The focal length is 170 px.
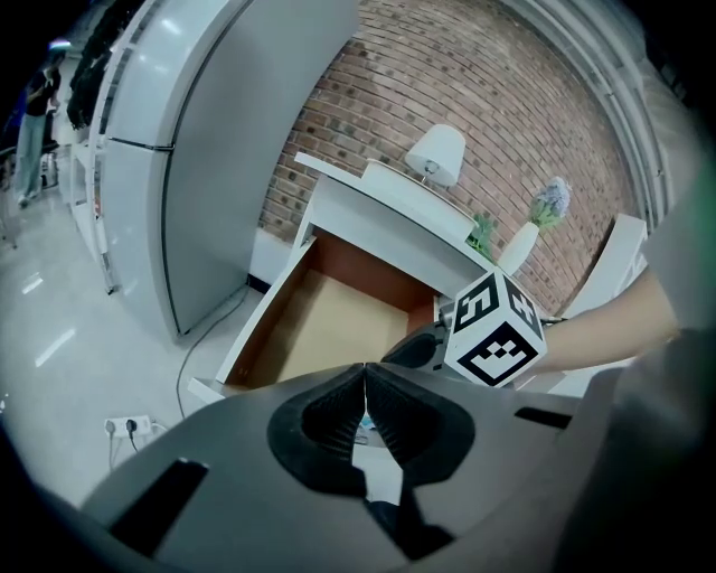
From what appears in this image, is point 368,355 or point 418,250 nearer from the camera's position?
point 418,250

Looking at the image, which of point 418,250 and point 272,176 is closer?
point 418,250

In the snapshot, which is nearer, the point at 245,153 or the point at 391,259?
the point at 391,259

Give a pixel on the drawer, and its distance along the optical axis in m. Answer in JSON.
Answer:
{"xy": [323, 323], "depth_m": 0.330}

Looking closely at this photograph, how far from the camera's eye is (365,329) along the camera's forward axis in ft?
1.176

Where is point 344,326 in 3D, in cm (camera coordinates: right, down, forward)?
(-3.4, 8.7, 34.4)

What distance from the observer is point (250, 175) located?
49.9cm

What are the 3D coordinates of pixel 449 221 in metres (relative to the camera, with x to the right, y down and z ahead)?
(0.152, -0.109, 0.260)

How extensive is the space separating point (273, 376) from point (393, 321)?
0.912ft

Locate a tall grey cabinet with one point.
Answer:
(189, 144)

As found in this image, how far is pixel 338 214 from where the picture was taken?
252 millimetres

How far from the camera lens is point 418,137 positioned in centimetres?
57.4

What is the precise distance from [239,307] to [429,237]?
918mm

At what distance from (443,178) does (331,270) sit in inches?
21.54

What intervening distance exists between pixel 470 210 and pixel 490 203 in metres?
0.123

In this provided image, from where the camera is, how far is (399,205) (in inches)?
7.39

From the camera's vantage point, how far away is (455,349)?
0.120 meters

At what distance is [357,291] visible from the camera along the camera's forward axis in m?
0.402

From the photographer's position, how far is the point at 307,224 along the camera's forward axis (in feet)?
0.871
